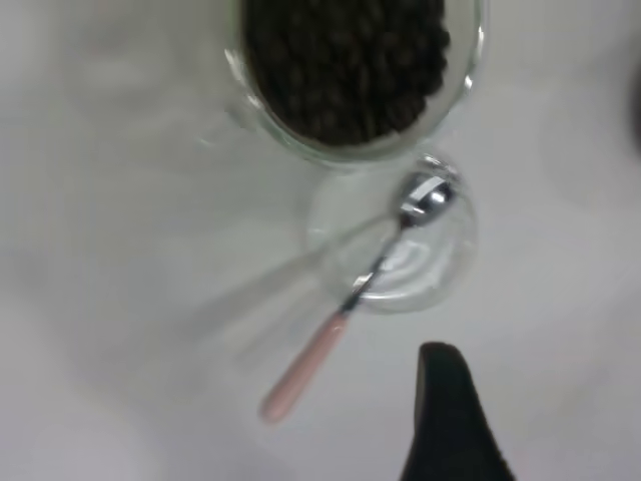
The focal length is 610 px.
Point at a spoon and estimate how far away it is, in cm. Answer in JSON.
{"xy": [428, 194], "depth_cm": 31.6}
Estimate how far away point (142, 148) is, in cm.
28.1
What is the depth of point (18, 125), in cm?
26.5
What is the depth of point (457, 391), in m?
0.102
